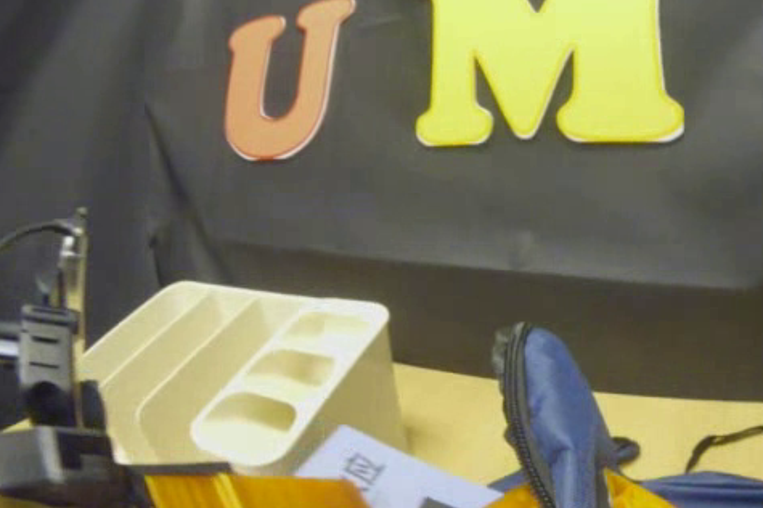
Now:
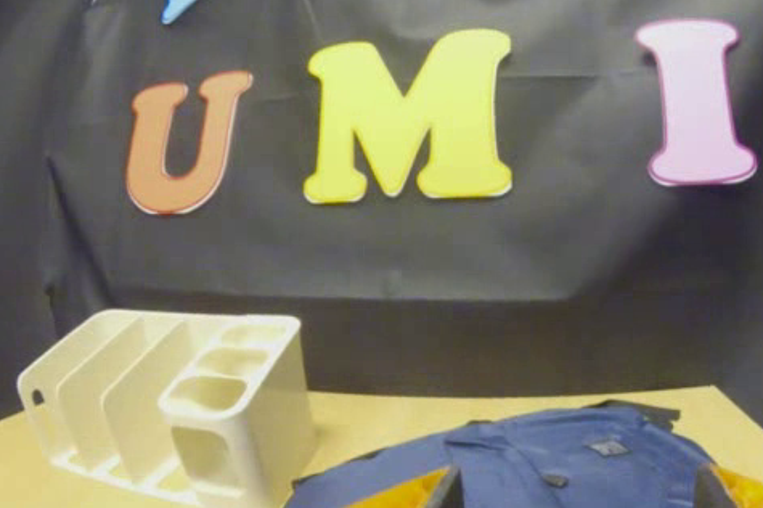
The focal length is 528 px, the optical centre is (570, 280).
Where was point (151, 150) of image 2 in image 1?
[249, 89]
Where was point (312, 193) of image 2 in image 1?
[426, 134]
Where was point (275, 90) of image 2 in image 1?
[380, 14]
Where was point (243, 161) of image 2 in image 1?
[346, 97]
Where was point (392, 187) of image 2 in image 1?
[525, 126]
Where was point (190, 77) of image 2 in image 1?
[287, 8]
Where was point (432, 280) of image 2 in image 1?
[577, 250]
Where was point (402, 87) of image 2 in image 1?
[534, 0]
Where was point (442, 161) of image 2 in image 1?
[589, 93]
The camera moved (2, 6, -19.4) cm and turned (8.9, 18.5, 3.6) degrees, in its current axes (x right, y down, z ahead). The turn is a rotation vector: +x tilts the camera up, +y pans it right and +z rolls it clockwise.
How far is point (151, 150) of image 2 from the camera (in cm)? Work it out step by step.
Same point in image 1: (249, 89)
Lens distortion: too large to triangulate
Depth by eye ~ 77.8 cm
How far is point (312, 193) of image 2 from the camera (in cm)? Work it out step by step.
Same point in image 1: (426, 134)
Lens distortion: too large to triangulate
Depth by eye ~ 78.3 cm
